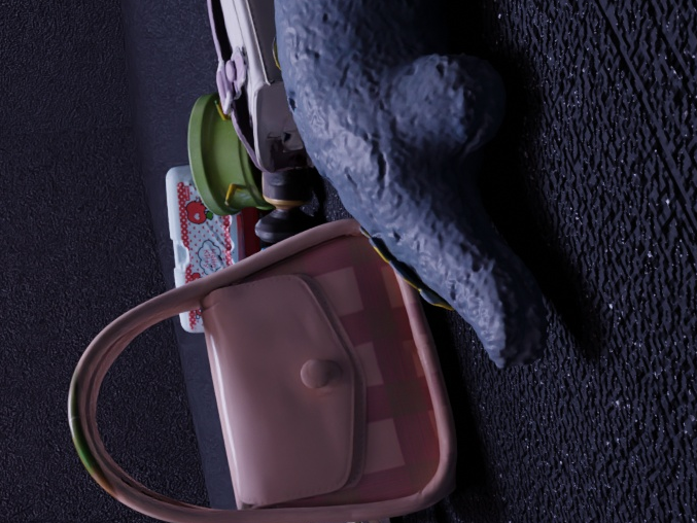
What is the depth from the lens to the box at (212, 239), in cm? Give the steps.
Edge pixels: (186, 165), (198, 333)
Real span across the line of sight ≈ 19.5 cm
Span in the image = √((198 - 186)² + (333 - 165)²) = 168 px
Focal length ≈ 940 px
Distance = focal length · real span / span in the image = 940 · 19.5 / 168 = 109.1 cm
